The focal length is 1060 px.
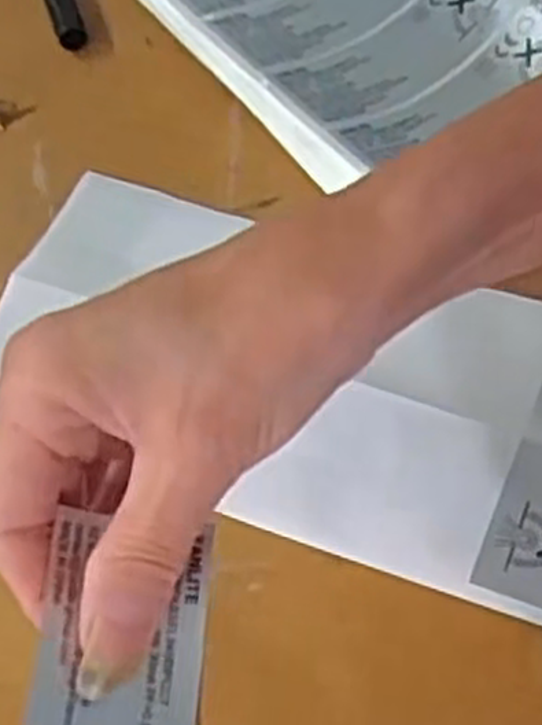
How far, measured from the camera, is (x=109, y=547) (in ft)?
0.789

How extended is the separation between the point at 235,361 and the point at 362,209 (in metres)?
0.049

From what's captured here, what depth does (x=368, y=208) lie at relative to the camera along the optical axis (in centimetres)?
25.0

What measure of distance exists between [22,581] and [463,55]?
1.032 ft

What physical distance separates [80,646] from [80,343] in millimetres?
69

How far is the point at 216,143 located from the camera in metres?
0.485

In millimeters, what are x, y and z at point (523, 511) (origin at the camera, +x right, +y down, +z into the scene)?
(88, 52, 365)

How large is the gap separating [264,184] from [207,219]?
29 mm

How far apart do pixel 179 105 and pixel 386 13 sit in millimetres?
102

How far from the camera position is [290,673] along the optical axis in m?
0.354

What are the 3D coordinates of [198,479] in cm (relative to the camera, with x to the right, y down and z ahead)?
(-1.6, 2.6, 23.5)

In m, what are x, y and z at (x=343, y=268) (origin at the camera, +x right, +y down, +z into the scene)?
(0.016, -0.021, 0.241)

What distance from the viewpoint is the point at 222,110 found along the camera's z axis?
1.596 ft

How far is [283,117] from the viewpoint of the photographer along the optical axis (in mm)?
448

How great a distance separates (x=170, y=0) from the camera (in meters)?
0.490

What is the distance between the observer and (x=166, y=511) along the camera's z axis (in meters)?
0.236

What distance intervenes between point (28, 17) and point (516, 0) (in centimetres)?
22.8

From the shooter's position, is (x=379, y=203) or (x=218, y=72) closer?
(x=379, y=203)

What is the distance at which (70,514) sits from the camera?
0.853 feet
